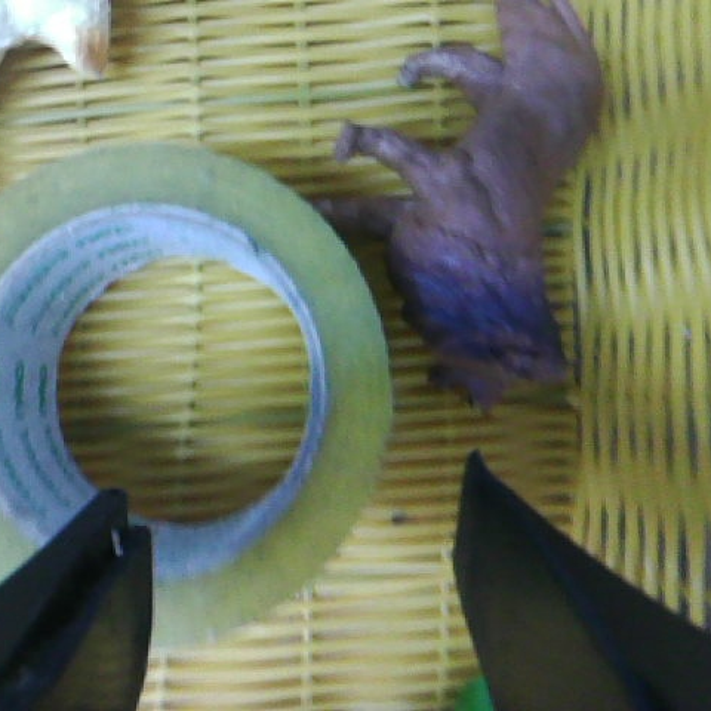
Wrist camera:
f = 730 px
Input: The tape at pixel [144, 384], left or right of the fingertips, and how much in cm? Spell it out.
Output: five centimetres to the left
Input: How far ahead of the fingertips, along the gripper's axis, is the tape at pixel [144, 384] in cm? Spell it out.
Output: ten centimetres
